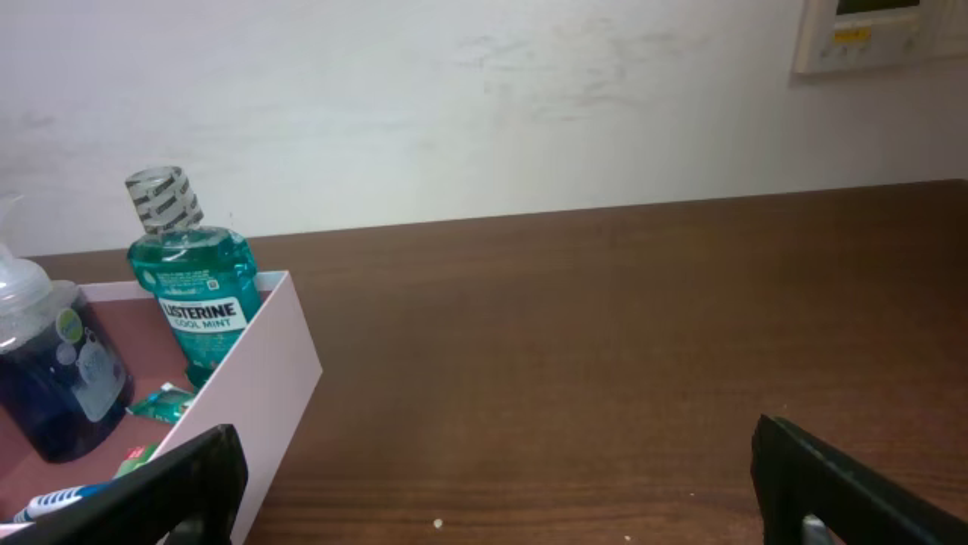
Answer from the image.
> how much further does the gripper need to advance to be level with the green packet at (162, 407)
Around 211 millimeters to go.
> gripper has to go left to reach the green packet at (162, 407)? Return a boolean.
true
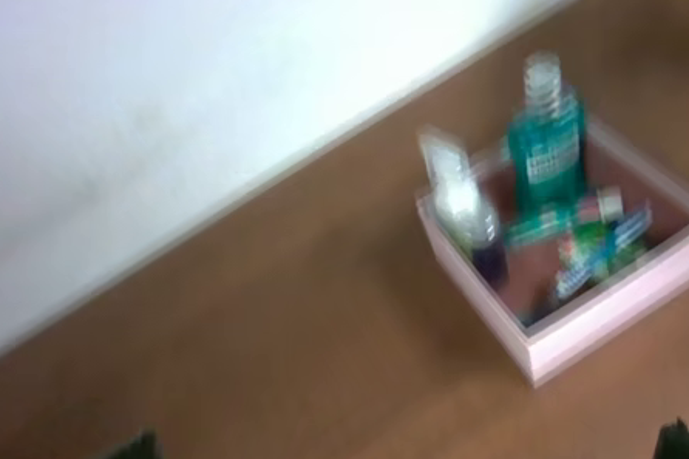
> how much further does the gripper need to advance to be level with the teal mouthwash bottle at (546, 135)
Around 406 millimeters to go.
> gripper has to go left to reach the shallow white-walled box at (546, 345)? Return a boolean.
false
